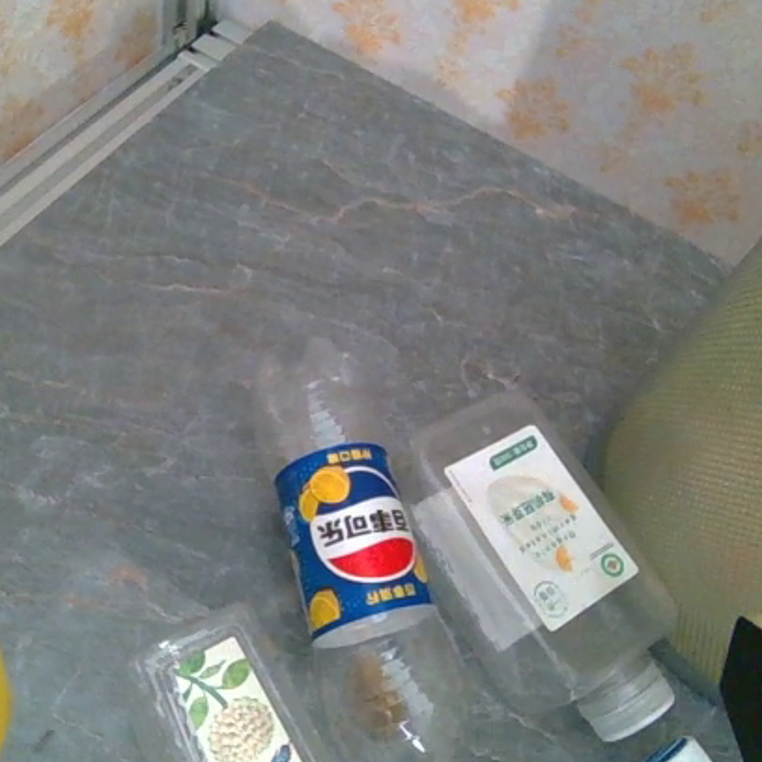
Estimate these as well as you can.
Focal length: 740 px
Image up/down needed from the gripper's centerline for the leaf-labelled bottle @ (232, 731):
down
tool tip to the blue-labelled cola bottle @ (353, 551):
22.1 centimeters
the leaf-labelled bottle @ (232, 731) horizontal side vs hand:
left
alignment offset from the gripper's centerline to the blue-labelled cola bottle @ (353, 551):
left: 0.4 centimeters, down: 12.7 centimeters
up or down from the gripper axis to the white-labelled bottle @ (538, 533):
down
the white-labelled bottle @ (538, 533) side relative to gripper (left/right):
right
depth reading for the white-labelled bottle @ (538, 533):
34.6 centimeters
